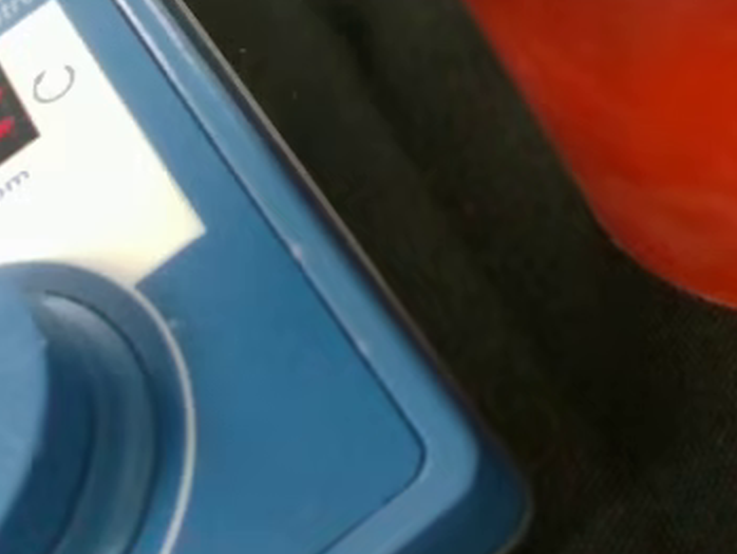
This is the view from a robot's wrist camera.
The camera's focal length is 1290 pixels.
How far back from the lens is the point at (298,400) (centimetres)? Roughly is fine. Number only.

11

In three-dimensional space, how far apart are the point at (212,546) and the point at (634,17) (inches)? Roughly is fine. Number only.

2

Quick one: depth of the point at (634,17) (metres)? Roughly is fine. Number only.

0.10

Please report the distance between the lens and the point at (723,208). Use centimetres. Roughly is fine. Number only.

12

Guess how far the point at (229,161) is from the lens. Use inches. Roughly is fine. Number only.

5

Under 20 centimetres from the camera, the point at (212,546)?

yes

